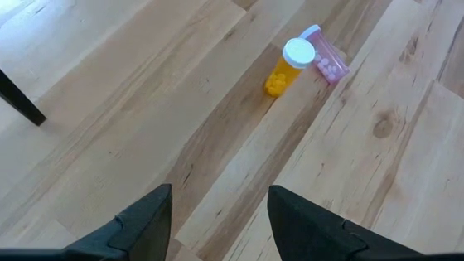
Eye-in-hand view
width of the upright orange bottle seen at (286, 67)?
Roughly 2.3 centimetres

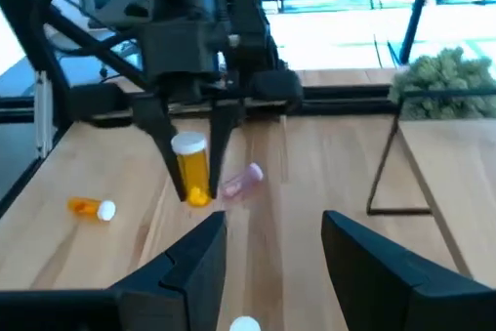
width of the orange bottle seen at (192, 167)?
Roughly 2.2 centimetres

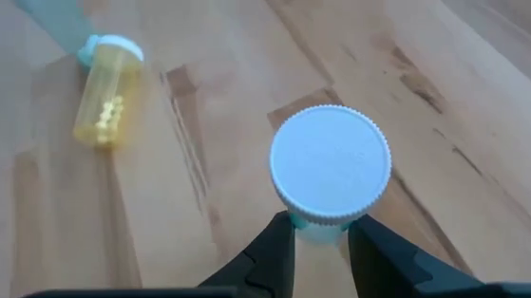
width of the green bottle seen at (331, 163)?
Roughly 2.7 centimetres

